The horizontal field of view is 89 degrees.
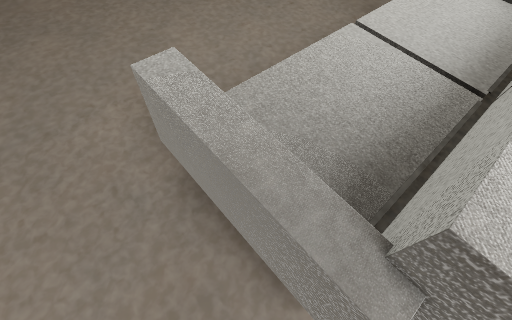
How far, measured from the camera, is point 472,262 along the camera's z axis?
39.1 centimetres

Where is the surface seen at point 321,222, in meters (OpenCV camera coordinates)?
(0.148, 0.142, 0.590)

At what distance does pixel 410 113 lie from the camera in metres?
1.09

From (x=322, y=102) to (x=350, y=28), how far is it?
60.9 cm

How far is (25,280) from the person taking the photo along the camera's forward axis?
1.03 meters

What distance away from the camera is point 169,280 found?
1.06m

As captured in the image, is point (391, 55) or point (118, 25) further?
point (118, 25)

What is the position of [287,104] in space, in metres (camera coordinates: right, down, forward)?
(0.130, -0.228, 1.071)

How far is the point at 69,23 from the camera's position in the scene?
1.93 metres

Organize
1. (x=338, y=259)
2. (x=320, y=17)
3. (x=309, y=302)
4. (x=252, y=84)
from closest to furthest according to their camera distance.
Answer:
(x=338, y=259) < (x=309, y=302) < (x=252, y=84) < (x=320, y=17)

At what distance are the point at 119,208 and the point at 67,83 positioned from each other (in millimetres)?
963

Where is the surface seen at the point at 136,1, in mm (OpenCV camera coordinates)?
(-987, -1309, 2151)

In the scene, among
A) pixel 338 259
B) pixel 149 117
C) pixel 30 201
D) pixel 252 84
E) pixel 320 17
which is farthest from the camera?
pixel 320 17

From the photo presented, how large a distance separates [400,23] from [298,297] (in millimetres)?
1523

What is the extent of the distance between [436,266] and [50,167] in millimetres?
1590

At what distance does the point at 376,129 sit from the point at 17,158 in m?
1.71

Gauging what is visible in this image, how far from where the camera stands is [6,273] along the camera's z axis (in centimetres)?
103.9

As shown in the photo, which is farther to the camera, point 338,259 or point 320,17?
point 320,17

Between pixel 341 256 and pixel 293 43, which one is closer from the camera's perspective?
pixel 341 256

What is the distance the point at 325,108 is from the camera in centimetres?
107.3

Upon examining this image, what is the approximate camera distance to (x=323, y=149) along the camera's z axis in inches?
37.84

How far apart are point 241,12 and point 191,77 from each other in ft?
5.47

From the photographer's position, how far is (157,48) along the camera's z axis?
1846 millimetres
